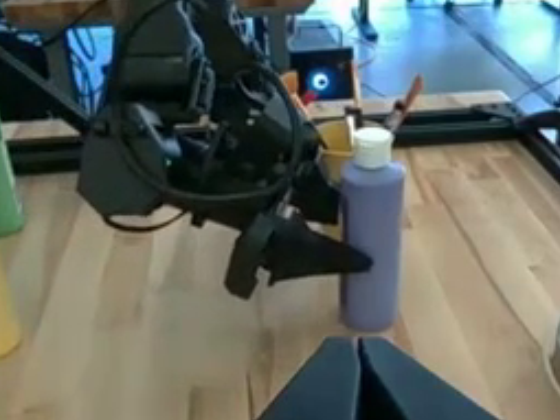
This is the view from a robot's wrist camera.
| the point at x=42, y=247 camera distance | 28.6 inches |
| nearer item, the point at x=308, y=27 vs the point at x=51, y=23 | The point at x=51, y=23 |
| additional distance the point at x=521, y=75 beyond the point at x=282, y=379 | 113.0 inches |
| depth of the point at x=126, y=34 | 21.6 inches |
